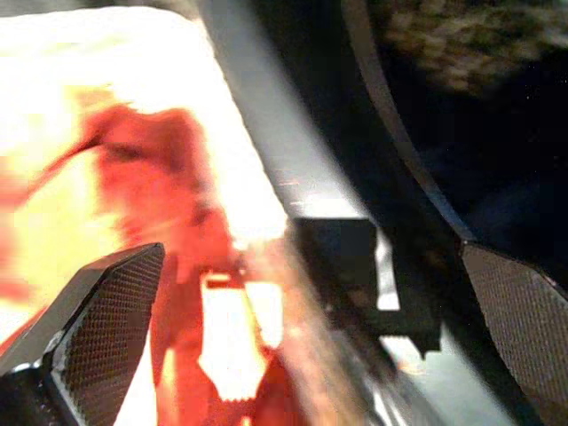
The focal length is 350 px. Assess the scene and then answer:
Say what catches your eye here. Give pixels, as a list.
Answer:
- red cloth (169, 203)

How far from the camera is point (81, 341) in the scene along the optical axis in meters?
0.067

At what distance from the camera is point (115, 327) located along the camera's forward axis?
0.083 meters

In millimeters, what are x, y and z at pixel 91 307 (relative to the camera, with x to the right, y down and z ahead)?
(-39, 20, 72)

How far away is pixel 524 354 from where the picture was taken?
8.0 centimetres

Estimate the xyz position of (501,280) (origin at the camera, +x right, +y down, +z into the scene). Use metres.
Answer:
(0.055, 0.017, 0.086)

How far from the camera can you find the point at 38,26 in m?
0.164

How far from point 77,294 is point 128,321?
0.020 meters

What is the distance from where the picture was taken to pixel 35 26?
164mm

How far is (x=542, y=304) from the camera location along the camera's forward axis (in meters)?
0.073

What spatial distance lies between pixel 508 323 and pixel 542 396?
0.016 metres

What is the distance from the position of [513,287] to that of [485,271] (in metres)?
0.011

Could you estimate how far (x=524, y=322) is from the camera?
0.260ft

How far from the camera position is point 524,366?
0.263ft
